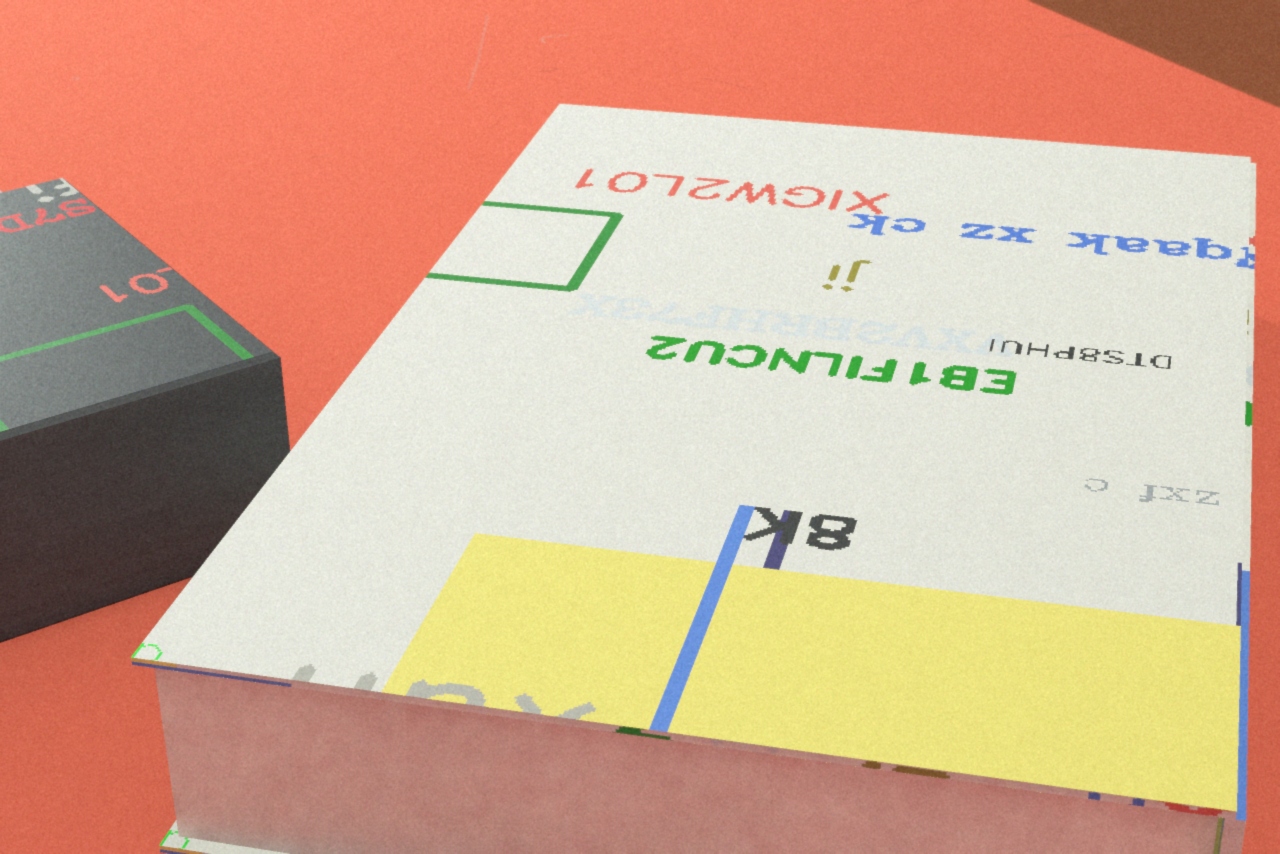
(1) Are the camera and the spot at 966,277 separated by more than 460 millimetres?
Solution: no
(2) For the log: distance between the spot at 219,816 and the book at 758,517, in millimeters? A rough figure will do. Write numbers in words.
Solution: seventy-one millimetres
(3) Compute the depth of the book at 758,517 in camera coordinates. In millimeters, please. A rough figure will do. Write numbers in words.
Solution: two hundred sixty-four millimetres
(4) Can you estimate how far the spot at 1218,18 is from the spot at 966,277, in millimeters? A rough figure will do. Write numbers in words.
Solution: two thousand four hundred eighty-three millimetres
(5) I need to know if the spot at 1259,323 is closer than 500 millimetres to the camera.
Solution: yes
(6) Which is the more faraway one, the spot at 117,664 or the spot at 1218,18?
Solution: the spot at 1218,18
